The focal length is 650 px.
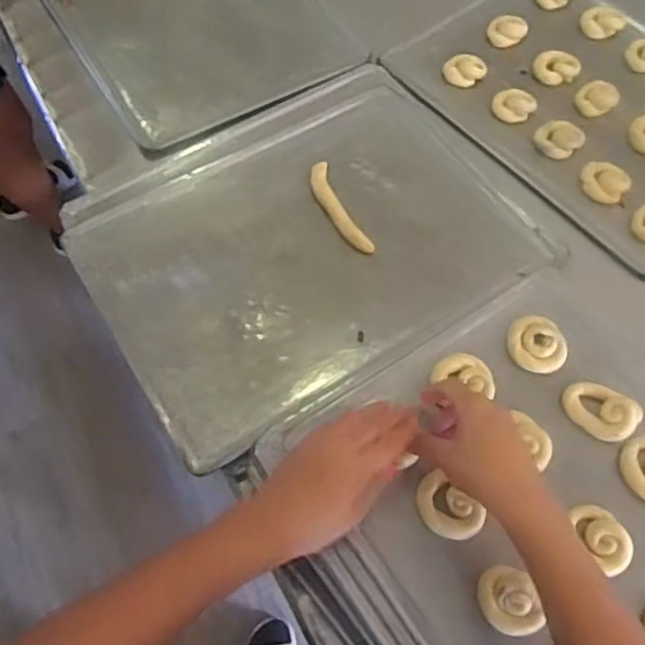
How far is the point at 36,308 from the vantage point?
5.308 feet

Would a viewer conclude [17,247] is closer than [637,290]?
No

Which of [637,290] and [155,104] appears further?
[155,104]

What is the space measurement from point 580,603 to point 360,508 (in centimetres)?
16.8

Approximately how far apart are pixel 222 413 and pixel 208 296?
0.140 m

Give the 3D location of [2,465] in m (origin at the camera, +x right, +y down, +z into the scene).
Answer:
(-0.767, 0.342, 1.568)

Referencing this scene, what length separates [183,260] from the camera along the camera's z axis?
72.5 centimetres

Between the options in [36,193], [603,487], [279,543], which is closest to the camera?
[279,543]

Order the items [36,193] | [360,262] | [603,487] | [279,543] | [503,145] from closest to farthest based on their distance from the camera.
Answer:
[279,543], [603,487], [360,262], [503,145], [36,193]

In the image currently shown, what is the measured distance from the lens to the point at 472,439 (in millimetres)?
506

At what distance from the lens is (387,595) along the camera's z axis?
0.532 meters

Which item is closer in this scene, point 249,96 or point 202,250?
point 202,250

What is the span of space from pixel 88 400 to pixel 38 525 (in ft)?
1.007

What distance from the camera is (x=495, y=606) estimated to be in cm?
51.8

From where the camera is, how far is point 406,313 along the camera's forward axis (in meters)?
0.692

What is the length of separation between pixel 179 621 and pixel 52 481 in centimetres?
126.8

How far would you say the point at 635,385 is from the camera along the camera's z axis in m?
0.620

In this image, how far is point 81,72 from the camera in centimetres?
87.8

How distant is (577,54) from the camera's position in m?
0.889

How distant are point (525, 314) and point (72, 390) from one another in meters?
1.278

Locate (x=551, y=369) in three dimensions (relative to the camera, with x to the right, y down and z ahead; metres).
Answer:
(0.217, 0.044, 0.619)

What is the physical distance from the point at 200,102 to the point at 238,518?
22.67 inches

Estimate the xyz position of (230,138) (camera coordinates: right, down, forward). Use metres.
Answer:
(-0.114, -0.228, 0.810)
